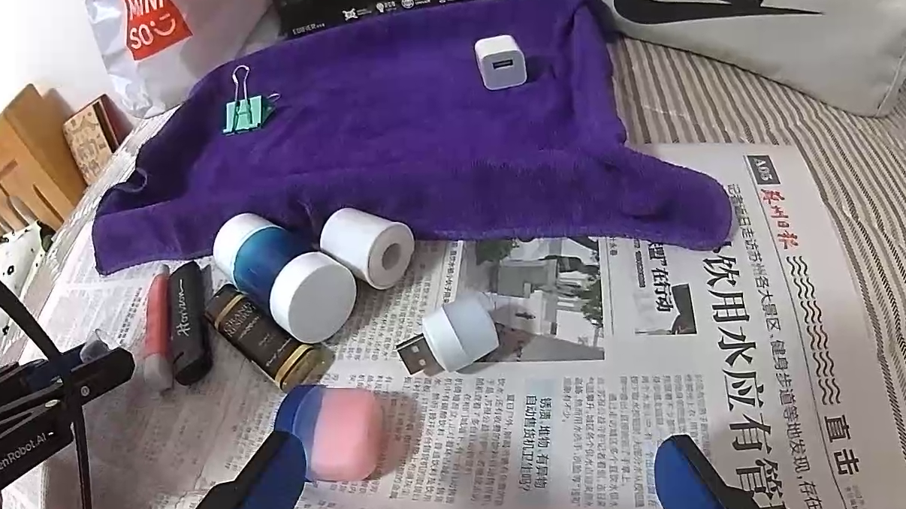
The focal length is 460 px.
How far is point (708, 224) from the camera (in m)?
0.174
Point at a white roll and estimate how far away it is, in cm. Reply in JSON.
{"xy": [373, 248], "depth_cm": 18.3}
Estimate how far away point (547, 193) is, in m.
0.183
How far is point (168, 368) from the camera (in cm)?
19.1
